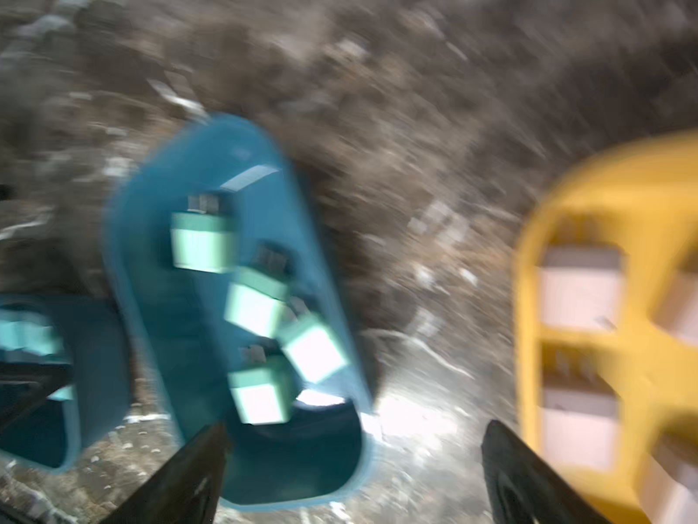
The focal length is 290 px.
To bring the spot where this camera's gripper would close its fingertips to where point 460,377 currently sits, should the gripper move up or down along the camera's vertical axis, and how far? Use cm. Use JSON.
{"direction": "down", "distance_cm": 2.8}

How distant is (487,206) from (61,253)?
0.455 meters

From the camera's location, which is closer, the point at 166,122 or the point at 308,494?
the point at 308,494

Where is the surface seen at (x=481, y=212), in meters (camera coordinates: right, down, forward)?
(0.092, -0.032, 0.204)

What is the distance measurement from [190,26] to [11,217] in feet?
1.098

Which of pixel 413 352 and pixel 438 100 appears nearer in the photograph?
pixel 438 100

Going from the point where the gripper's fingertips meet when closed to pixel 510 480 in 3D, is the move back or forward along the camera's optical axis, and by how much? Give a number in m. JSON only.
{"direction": "back", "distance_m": 0.019}

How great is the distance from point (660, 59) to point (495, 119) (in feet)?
0.285

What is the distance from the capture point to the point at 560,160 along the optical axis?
187mm

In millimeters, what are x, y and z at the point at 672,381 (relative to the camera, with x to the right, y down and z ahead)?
(197, 68, 178)

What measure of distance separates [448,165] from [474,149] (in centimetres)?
1.9

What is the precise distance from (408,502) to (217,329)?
8.50 inches

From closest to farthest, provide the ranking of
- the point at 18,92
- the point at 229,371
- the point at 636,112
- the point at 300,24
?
the point at 636,112
the point at 300,24
the point at 229,371
the point at 18,92

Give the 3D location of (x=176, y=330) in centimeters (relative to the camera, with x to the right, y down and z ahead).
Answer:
(-14.7, 5.4, 24.8)

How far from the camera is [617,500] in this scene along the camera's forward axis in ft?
0.631

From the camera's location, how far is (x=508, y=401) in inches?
8.22

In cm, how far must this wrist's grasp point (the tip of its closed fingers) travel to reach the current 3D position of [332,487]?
14.0

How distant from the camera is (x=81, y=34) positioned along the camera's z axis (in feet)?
0.978

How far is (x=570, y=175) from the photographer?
18.6cm

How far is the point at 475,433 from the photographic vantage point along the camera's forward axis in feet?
0.716

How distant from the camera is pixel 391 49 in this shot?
0.693 feet

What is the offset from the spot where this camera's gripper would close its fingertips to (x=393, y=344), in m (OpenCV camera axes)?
(0.034, 0.009, 0.137)

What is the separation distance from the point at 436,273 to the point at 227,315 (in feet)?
0.629

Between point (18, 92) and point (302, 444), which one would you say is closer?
point (302, 444)

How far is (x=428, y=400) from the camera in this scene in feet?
0.744

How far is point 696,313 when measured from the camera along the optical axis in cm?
15.6

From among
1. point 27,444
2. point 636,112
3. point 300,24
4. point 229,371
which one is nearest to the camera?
point 636,112
